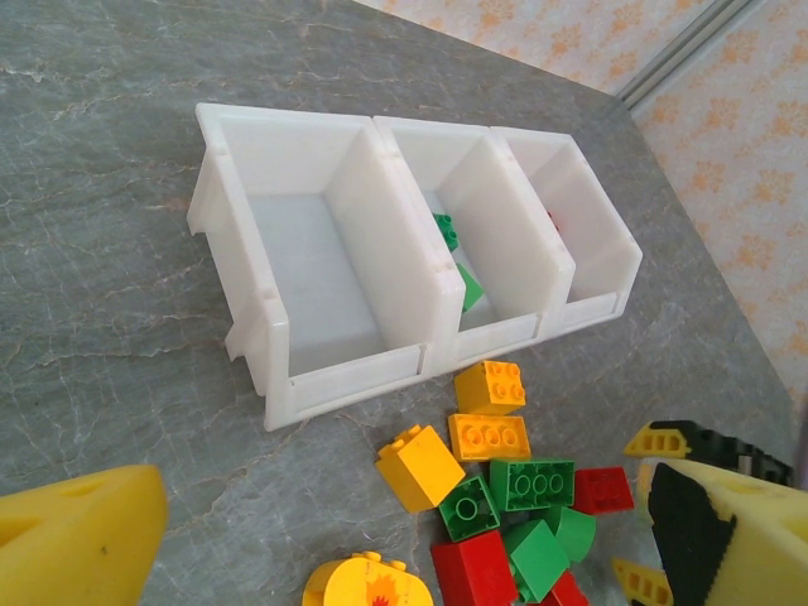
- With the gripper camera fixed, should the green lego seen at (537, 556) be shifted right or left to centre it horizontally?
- Left.
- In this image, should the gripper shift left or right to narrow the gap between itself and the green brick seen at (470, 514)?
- Right.
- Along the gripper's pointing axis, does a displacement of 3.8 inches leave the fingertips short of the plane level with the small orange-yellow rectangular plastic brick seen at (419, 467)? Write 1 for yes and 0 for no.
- 1
